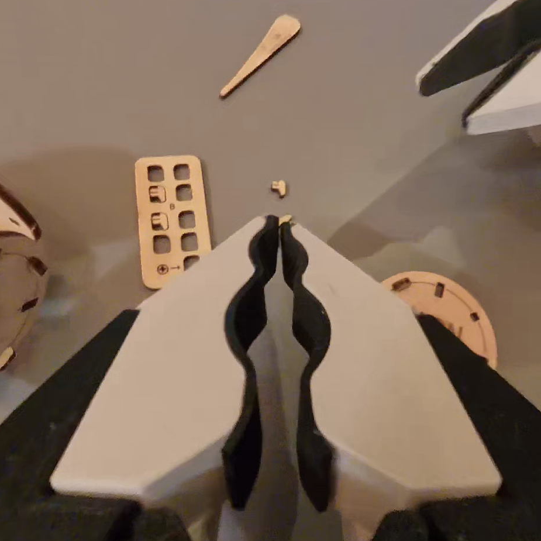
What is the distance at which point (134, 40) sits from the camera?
0.210 m

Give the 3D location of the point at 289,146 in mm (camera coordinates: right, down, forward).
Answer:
(9, -52, 198)

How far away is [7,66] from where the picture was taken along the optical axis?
0.196 meters

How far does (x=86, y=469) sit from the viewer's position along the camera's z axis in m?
0.067

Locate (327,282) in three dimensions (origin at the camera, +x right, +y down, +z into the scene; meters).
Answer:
(0.013, 0.003, 0.105)

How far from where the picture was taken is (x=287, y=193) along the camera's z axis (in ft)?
0.621

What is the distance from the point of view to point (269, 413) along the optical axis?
156 millimetres

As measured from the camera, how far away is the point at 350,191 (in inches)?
7.61

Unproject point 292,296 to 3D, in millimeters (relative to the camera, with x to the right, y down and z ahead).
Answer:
(9, 9, 172)

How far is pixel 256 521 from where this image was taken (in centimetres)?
14.3

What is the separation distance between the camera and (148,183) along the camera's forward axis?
17.9cm

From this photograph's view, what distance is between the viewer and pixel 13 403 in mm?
148
